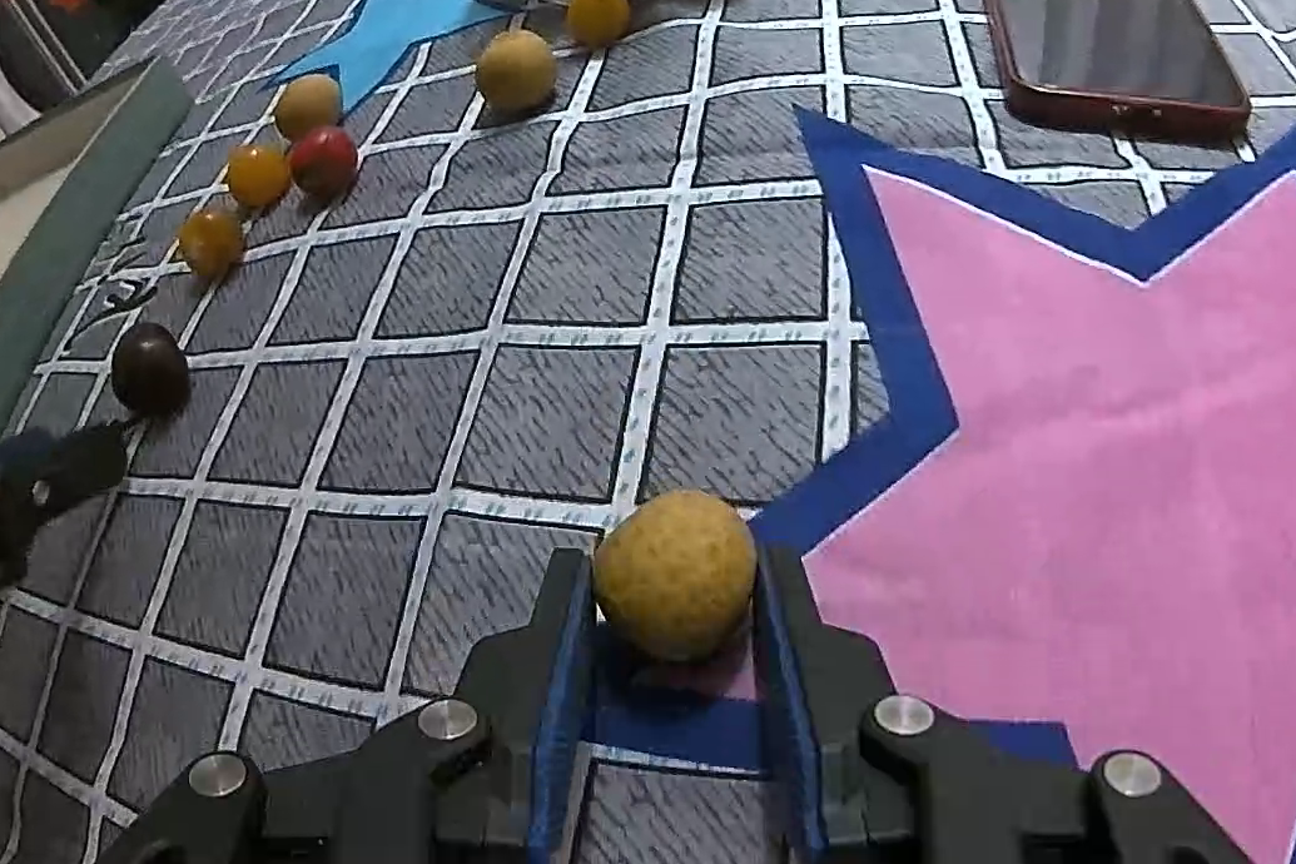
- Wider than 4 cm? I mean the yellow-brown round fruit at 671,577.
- No.
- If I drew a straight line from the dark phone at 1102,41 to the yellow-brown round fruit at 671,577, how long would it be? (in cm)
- 19.6 cm.
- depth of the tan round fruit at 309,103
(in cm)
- 24.1 cm.
